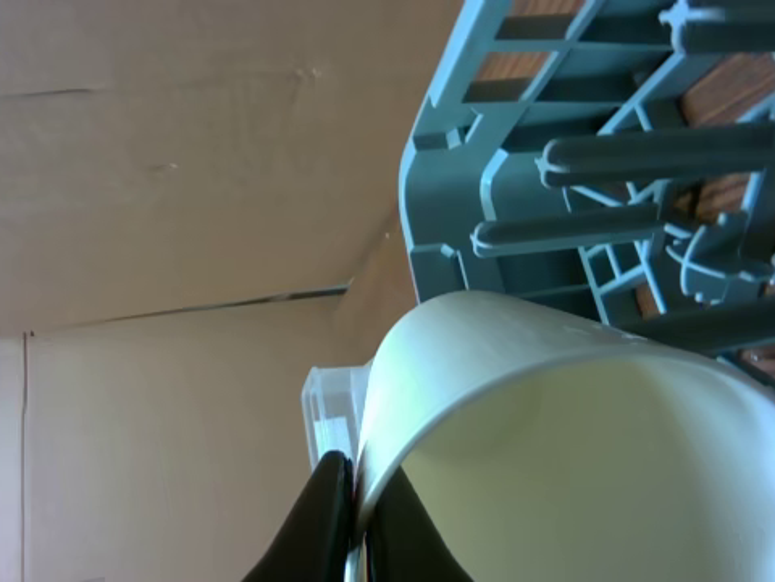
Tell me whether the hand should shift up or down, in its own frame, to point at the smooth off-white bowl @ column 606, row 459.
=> Down
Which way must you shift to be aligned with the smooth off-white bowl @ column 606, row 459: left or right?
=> Right
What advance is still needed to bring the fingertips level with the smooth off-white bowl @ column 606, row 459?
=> 3.0 centimeters
